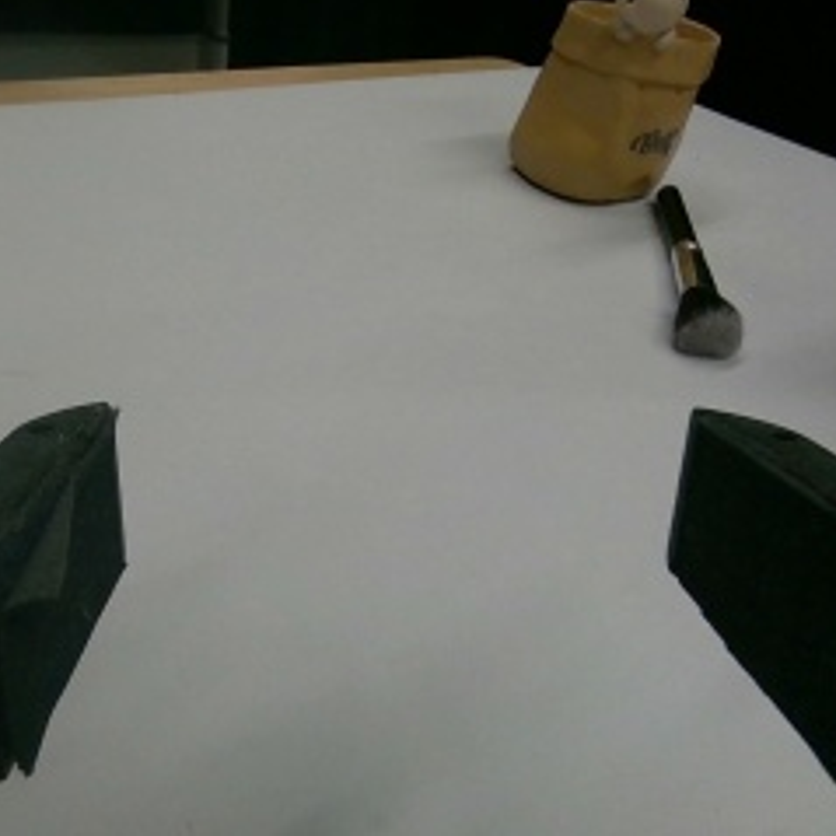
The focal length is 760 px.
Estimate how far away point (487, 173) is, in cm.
39.8
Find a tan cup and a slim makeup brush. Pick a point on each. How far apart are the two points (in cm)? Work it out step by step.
Tan cup: at (596, 134), depth ≈ 35.5 cm
Slim makeup brush: at (711, 323), depth ≈ 27.2 cm
Difference across the image ≈ 10.0 cm
Depth difference = 35.5 - 27.2 = 8.3 cm
Straight-line distance = √(difference across the image² + depth difference²) = √(10.0² + 8.3²) = 13.0 cm
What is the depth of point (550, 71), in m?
0.363
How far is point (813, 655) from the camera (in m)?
0.076
